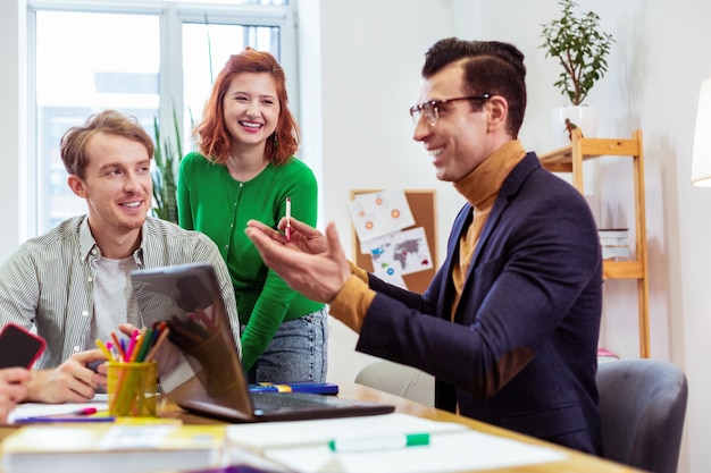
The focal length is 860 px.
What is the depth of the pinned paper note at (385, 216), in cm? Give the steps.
Opposite edges: (351, 220), (408, 202)
True size across the line of sight ≈ 28.9 cm
Apparent size = √((408 − 351)² + (220 − 202)²) = 60 px
Distance = focal length × true size ÷ apparent size = 860 × 28.9 ÷ 60 = 414.2 cm
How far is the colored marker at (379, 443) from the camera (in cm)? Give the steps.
Opposite edges: (328, 447), (431, 439)
True size across the line of sight ≈ 11.4 cm
Apparent size = √((431 − 328)² + (447 − 439)²) = 103 px
Distance = focal length × true size ÷ apparent size = 860 × 11.4 ÷ 103 = 95.2 cm
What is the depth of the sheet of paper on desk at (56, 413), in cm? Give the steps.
Opposite edges: (8, 415), (107, 409)
True size across the line of sight ≈ 16.9 cm
Apparent size = √((107 − 8)² + (415 − 409)²) = 99 px
Distance = focal length × true size ÷ apparent size = 860 × 16.9 ÷ 99 = 146.8 cm
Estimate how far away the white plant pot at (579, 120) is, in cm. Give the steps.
Opposite edges: (551, 125), (597, 125)
True size across the line of sight ≈ 16.9 cm
Apparent size = 597 − 551 = 46 px
Distance = focal length × true size ÷ apparent size = 860 × 16.9 ÷ 46 = 316.0 cm
